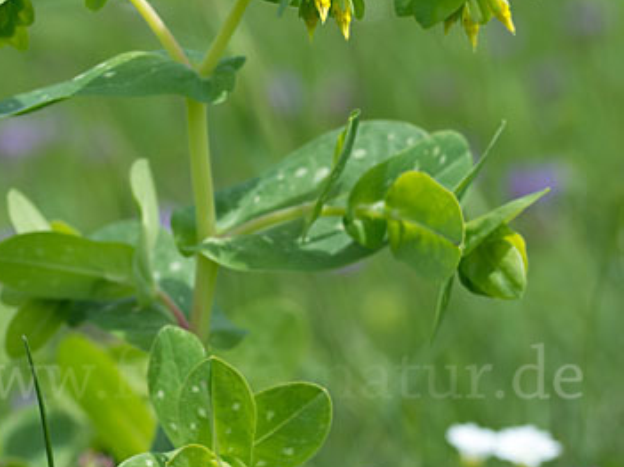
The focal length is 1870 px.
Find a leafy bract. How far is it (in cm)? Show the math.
Position in the image: (297, 189)
Endpoints: (184, 249), (457, 135)
Size in the image = √((457 - 184)² + (249 - 135)²) = 296 px
Physical size ≈ 7.9 cm
Distance from the camera = focal length × physical size / size in the image = 1870 × 7.9 / 296 = 49.9 cm
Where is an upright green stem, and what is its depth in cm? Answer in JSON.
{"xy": [200, 325], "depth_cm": 49.8}
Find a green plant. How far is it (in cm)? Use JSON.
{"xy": [258, 222], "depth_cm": 49.5}
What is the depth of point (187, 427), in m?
0.468
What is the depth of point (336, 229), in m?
0.501
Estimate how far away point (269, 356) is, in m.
0.606
